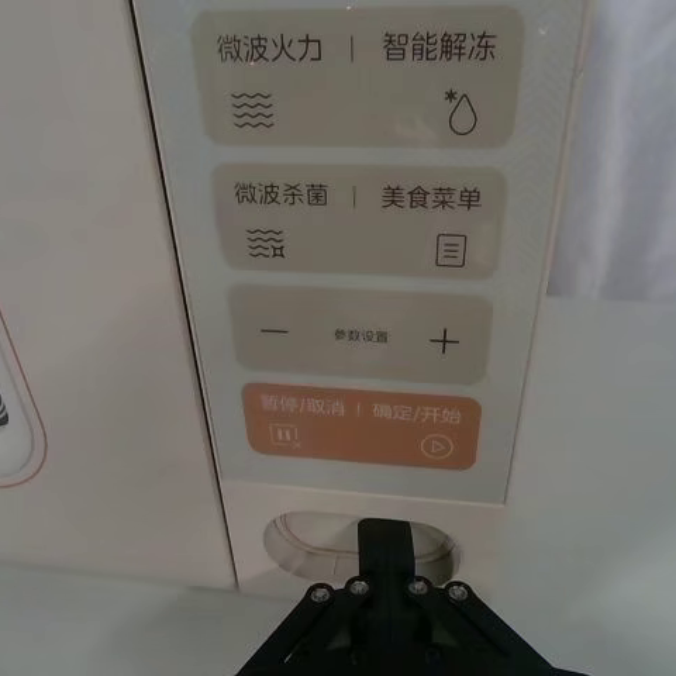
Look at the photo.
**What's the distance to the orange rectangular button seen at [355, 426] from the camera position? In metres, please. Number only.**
0.139

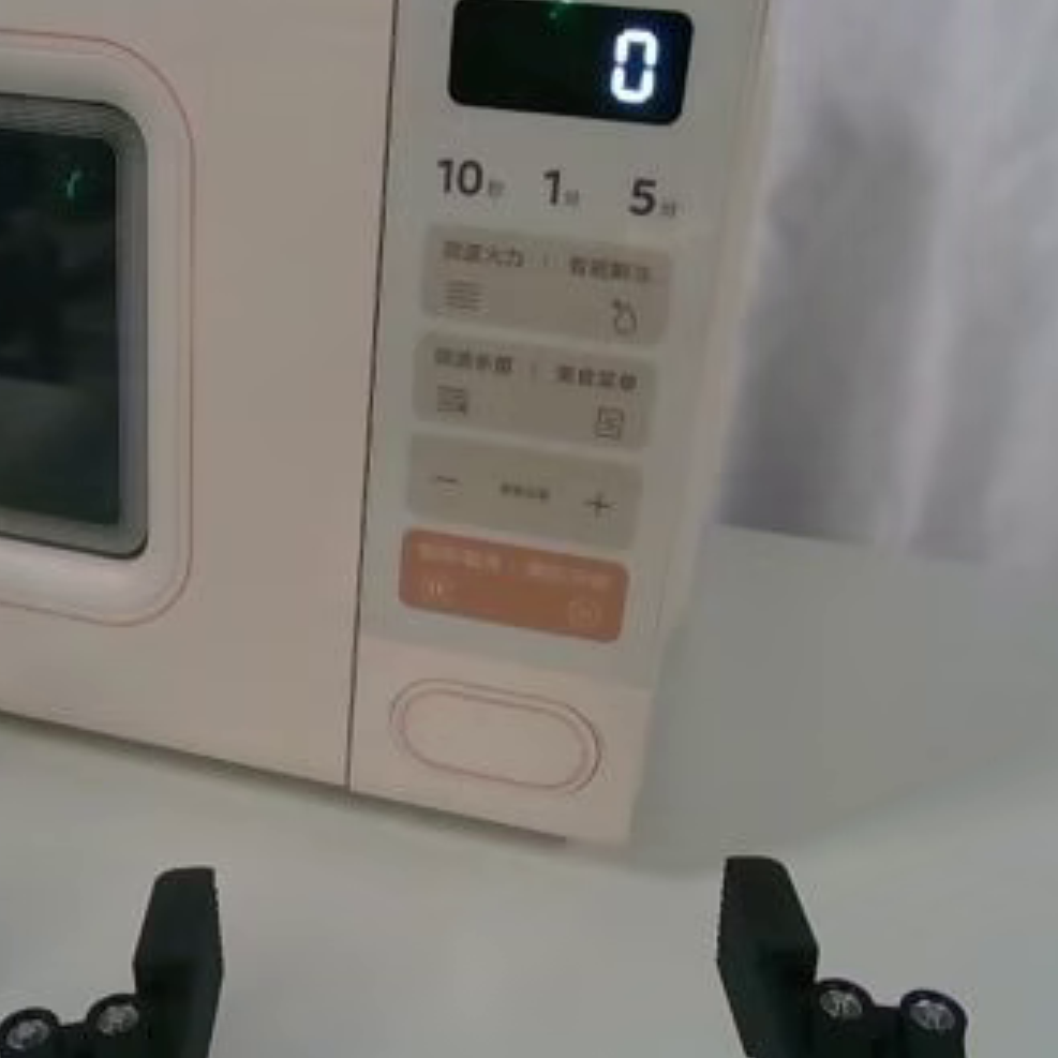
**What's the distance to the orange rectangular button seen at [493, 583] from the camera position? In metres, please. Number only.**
0.330

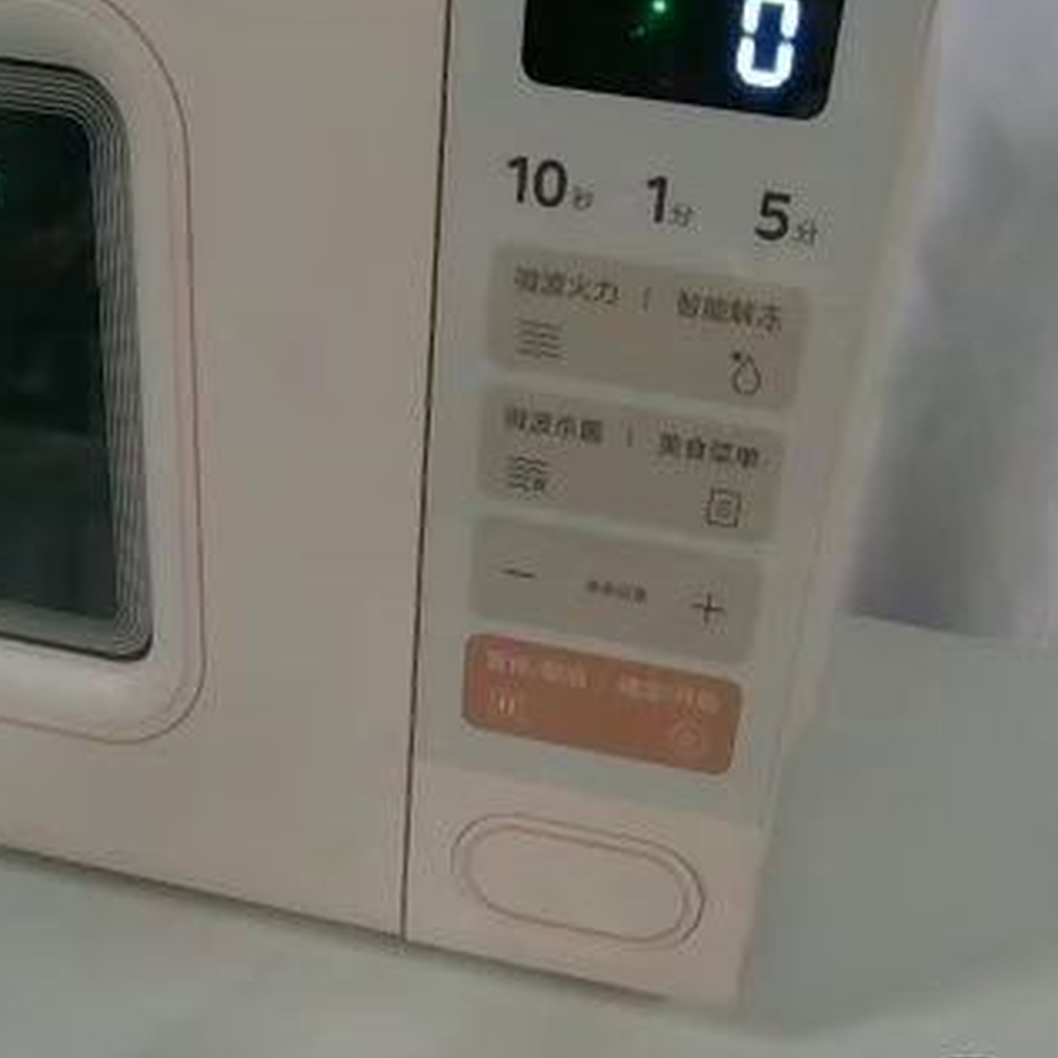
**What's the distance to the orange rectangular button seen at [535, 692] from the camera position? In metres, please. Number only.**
0.280

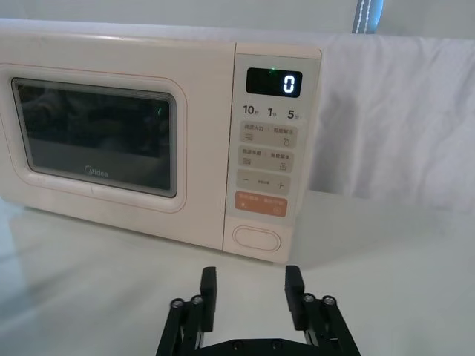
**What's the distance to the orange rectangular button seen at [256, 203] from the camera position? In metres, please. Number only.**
0.331

